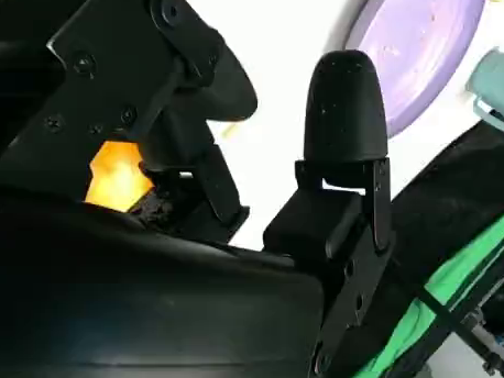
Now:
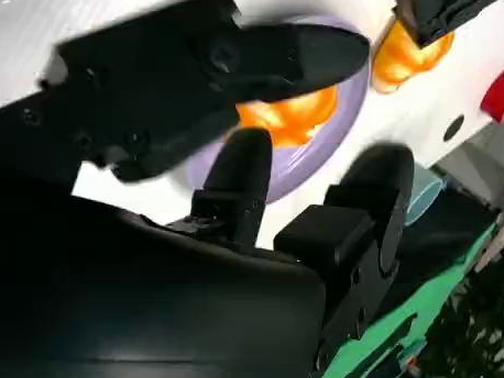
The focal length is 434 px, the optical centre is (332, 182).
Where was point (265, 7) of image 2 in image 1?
out of view
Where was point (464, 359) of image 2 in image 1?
out of view
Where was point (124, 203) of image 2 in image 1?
[294, 153]
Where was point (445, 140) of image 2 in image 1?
out of view
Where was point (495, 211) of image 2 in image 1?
out of view
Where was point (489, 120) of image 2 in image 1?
out of view
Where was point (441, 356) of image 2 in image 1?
out of view
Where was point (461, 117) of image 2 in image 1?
out of view
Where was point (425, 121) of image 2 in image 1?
out of view
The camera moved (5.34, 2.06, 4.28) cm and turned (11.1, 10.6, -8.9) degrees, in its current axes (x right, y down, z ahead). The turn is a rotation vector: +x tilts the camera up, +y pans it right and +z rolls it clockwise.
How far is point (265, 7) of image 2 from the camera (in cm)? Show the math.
Same point in image 1: out of view, so can't triangulate
Estimated depth ≈ 30.3 cm
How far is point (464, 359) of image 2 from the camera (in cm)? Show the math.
Same point in image 1: out of view, so can't triangulate
Estimated depth ≈ 400.2 cm
